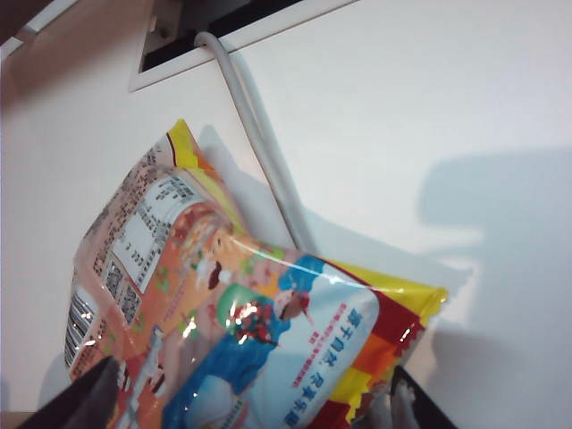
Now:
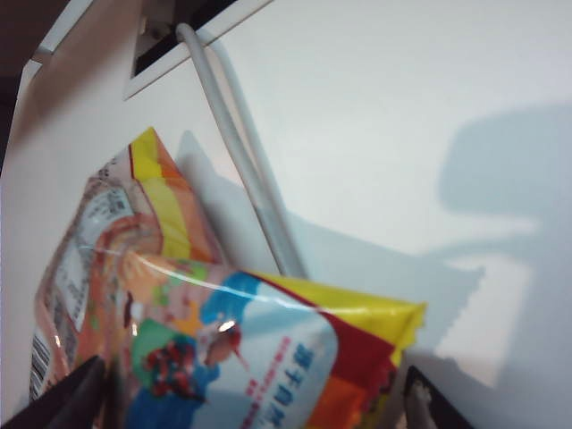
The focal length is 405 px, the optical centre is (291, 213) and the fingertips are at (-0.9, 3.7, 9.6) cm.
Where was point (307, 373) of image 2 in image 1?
[356, 329]
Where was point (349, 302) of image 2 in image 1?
[391, 283]
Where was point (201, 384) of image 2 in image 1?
[276, 333]
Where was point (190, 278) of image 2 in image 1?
[271, 256]
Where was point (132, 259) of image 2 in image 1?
[223, 237]
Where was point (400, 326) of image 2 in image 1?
[423, 302]
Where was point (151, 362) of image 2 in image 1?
[236, 315]
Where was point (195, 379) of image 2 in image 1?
[271, 329]
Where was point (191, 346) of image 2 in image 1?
[270, 305]
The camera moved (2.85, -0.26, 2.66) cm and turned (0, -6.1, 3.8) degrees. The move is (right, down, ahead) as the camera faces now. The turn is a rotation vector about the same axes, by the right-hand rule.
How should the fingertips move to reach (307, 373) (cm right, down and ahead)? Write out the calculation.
Same point in image 1: (356, 329)
Lens distortion: small
Corrected for the turn = (356, 329) rotated by (0, 6.1, -3.8) degrees = (409, 326)
Disparity in x = 409 − 307 = 102 px
Pixels from centre = 409 − 291 = 118 px
Depth = (focal length × move right − pixels from centre × move ahead) ÷ disparity = (405 × 2.85 − 118 × 2.66) ÷ 102 = (1154.25 − 313.88) ÷ 102 = 840.37 ÷ 102 = 8.2 cm
Right of the camera = (x − centre x) × depth ÷ focal length = (307 − 291) × 8.2 ÷ 405 = 0.3 cm
Down from the camera = (y − centre y) × depth ÷ focal length = (373 − 213) × 8.2 ÷ 405 = 3.2 cm
From the fingertips = (right, down, depth) − fingertips = (0.3, 3.2, 8.2) − (-0.9, 3.7, 9.6) = (1.2, -0.5, -1.4) cm
Between the fingers? maybe
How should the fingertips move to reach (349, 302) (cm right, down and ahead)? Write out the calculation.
Same point in image 1: (391, 283)
Lens distortion: small
Corrected for the turn = (391, 283) rotated by (0, 6.1, -3.8) degrees = (443, 277)
Disparity in x = 443 − 349 = 94 px
Pixels from centre = 443 − 291 = 152 px
Depth = (focal length × move right − pixels from centre × move ahead) ÷ disparity = (405 × 2.85 − 152 × 2.66) ÷ 94 = (1154.25 − 404.32) ÷ 94 = 749.93 ÷ 94 = 8.0 cm
Right of the camera = (x − centre x) × depth ÷ focal length = (349 − 291) × 8.0 ÷ 405 = 1.1 cm
Down from the camera = (y − centre y) × depth ÷ focal length = (302 − 213) × 8.0 ÷ 405 = 1.8 cm
From the fingertips = (right, down, depth) − fingertips = (1.1, 1.8, 8.0) − (-0.9, 3.7, 9.6) = (2.0, -1.9, -1.6) cm
Between the fingers? no
